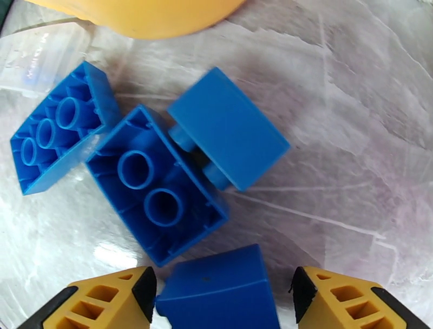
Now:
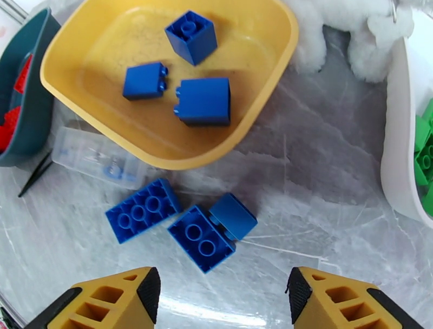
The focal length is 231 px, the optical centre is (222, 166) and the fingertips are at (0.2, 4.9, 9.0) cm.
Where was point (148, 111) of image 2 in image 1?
out of view
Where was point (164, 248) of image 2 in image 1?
[95, 205]
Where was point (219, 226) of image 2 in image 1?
[192, 154]
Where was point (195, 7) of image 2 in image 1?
out of view
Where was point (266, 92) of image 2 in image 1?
out of view
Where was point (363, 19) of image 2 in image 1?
out of view
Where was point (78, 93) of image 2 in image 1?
out of view
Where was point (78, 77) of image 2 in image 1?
out of view
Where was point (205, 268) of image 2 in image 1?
[161, 253]
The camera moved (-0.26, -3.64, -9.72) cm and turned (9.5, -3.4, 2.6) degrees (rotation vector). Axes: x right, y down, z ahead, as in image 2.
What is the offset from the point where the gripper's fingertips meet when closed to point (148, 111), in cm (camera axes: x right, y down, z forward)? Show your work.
Match in image 1: out of view, so can't triangulate
Depth by eye ~ 20.7 cm
Right of the camera ~ -7.0 cm
Down from the camera ~ -5.2 cm
Offset = (right, down, depth) - fingertips = (-7.0, -5.2, 20.7) - (0.2, 4.9, 9.0) = (-7.2, -10.1, 11.7) cm
Is that point where the fingertips would close? no
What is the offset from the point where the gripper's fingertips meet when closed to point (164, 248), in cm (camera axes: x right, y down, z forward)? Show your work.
Match in image 1: (95, 205)
Lens distortion: too large to triangulate
Depth by eye ~ 19.3 cm
Right of the camera ~ -5.2 cm
Down from the camera ~ 7.4 cm
Offset = (right, down, depth) - fingertips = (-5.2, 7.4, 19.3) - (0.2, 4.9, 9.0) = (-5.4, 2.5, 10.3) cm
Is that point where the fingertips would close? no
